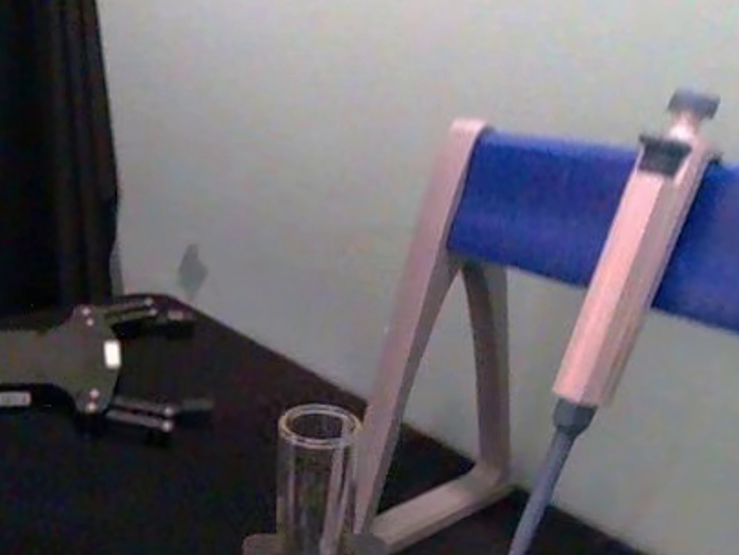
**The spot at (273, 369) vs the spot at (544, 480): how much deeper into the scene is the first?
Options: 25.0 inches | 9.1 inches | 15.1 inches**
15.1 inches

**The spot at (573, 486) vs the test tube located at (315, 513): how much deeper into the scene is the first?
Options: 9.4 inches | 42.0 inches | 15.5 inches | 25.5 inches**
15.5 inches

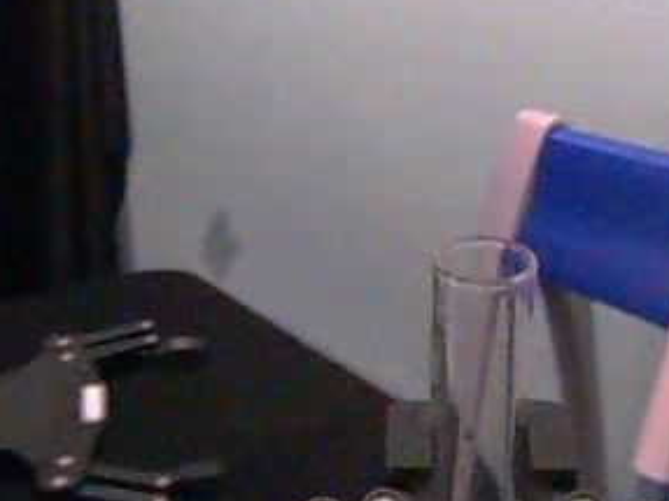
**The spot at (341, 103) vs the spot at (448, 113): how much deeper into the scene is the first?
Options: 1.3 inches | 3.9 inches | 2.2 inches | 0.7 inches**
3.9 inches

